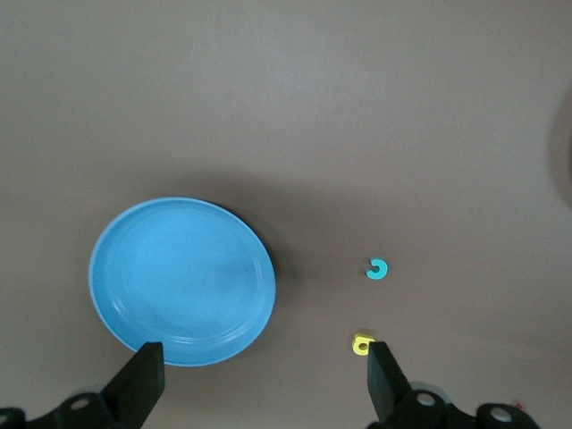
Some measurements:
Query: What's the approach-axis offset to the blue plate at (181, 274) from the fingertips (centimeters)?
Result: 22.6cm
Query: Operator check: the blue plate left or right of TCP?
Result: left
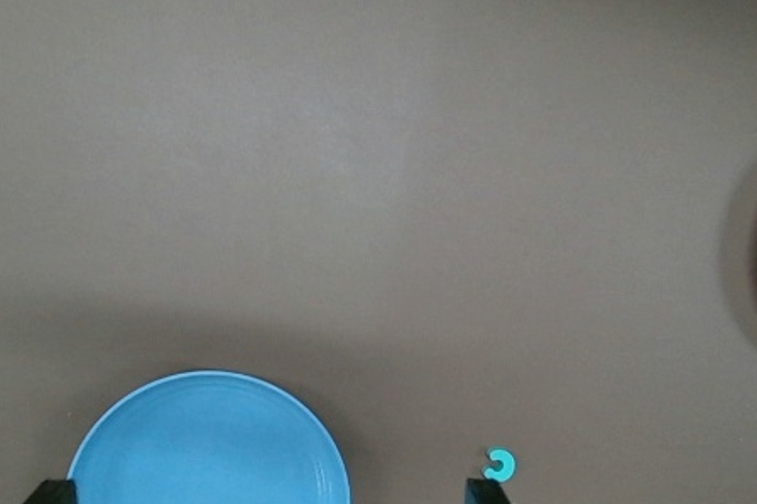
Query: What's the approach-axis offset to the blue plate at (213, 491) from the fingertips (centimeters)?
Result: 29.8cm
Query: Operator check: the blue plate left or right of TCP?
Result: left
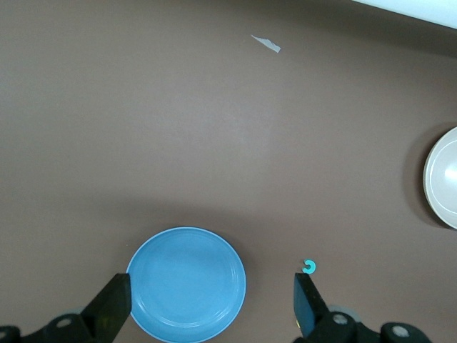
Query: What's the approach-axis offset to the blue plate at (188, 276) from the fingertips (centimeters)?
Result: 29.7cm
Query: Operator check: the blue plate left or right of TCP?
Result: left
